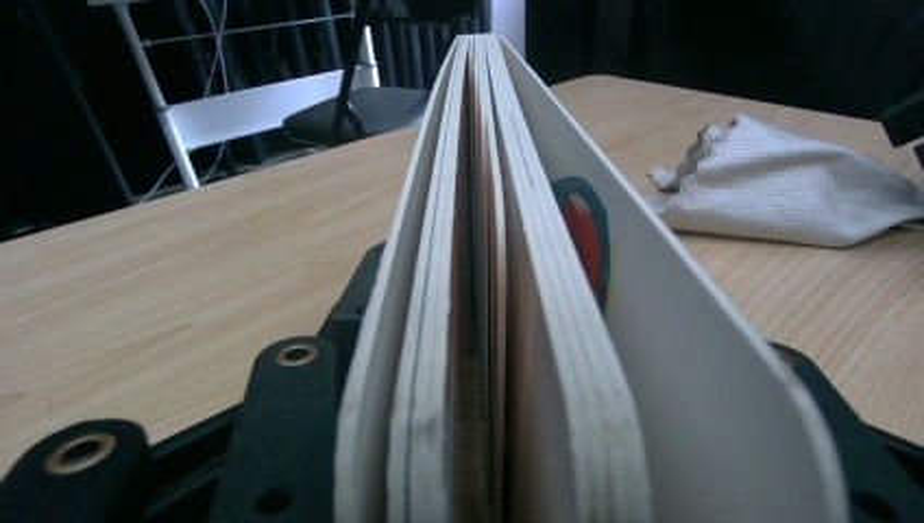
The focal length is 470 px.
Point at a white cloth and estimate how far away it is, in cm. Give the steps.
Position in the image: (768, 184)
Edge pixels: (781, 241), (793, 133)
Span in pixels = √((793 - 781)² + (241 - 133)²) = 109 px
Actual span ≈ 6.4 cm
Distance from the camera = focal length × actual span / span in pixels = 470 × 6.4 / 109 = 27.6 cm
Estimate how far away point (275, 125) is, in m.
1.793
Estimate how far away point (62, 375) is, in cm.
22.0
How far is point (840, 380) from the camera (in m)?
0.189
